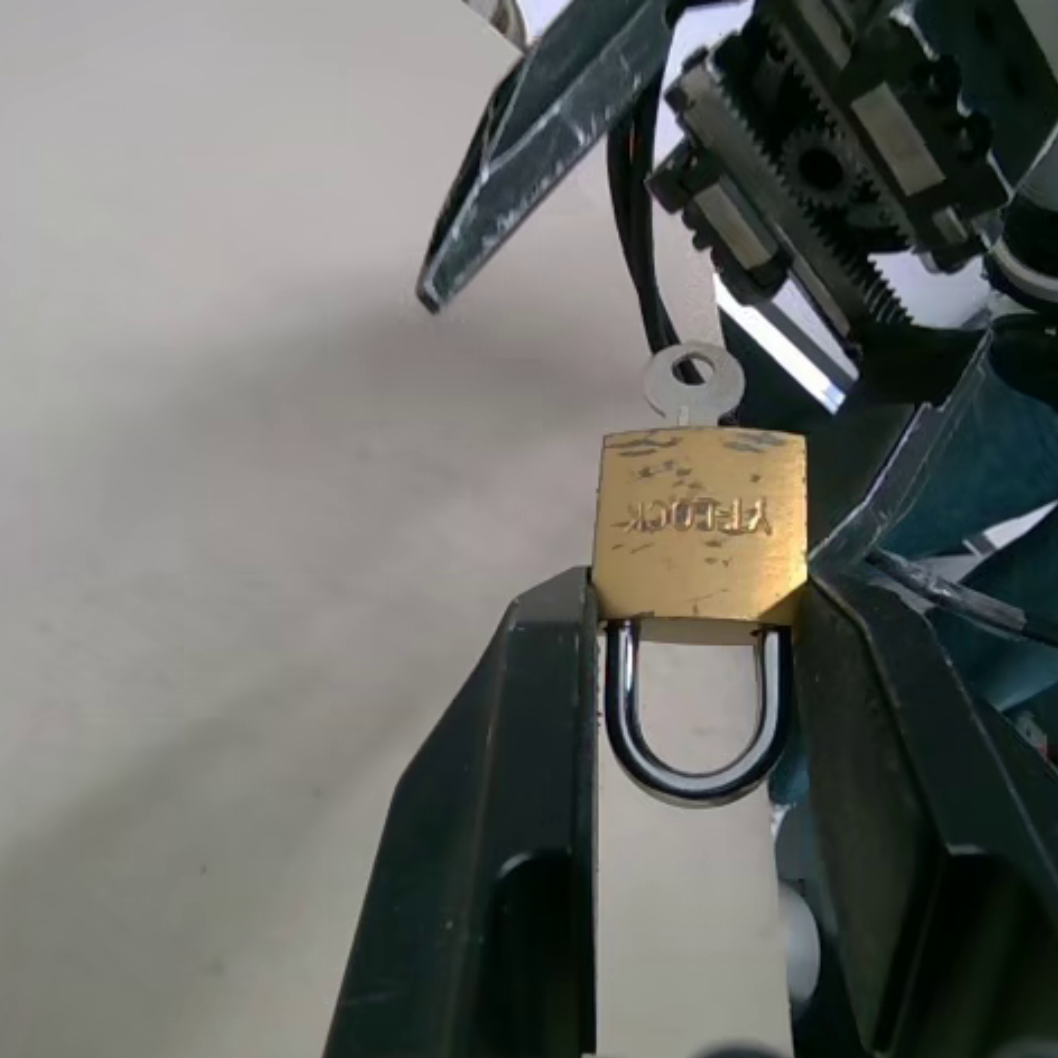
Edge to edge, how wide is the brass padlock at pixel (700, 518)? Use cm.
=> about 2.3 centimetres
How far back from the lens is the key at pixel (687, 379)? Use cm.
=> about 11.5 centimetres
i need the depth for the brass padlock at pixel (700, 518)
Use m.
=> about 0.097 metres
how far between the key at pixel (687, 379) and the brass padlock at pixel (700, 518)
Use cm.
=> about 2.6 centimetres
